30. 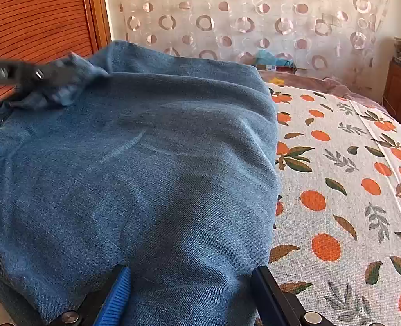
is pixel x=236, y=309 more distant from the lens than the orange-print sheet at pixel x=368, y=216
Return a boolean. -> false
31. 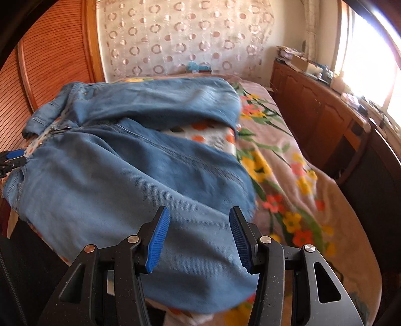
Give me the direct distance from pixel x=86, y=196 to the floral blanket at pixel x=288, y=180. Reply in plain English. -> approx 500 mm
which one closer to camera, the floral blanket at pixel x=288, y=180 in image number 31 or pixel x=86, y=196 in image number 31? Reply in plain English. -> The closer one is pixel x=86, y=196 in image number 31.
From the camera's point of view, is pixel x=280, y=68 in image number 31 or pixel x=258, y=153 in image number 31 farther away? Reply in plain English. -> I think pixel x=280, y=68 in image number 31.
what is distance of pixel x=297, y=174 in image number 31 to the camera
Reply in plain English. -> I'd say 444 mm.
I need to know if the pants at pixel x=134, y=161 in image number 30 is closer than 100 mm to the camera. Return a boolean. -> false
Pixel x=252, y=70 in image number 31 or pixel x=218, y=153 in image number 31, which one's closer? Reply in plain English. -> Pixel x=218, y=153 in image number 31 is the nearer one.
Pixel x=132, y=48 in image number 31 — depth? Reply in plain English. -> 1466 mm or so.
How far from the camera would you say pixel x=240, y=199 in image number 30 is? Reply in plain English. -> The depth is 130 mm.
